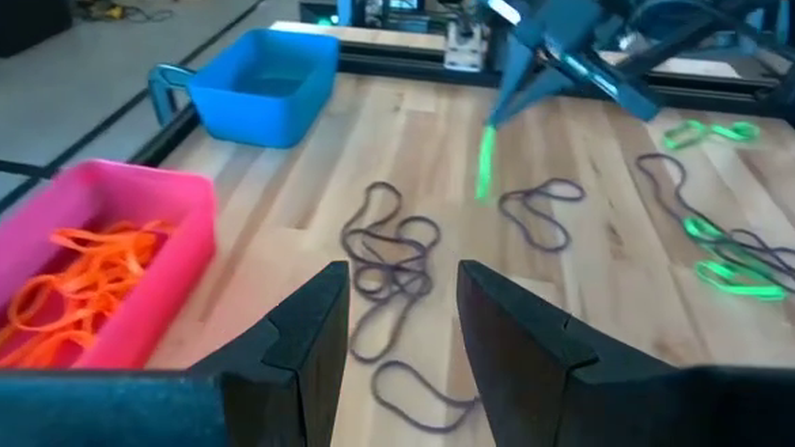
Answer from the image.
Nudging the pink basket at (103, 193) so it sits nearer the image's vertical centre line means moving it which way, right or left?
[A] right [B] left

A

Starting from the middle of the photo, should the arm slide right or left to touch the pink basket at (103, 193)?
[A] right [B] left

B

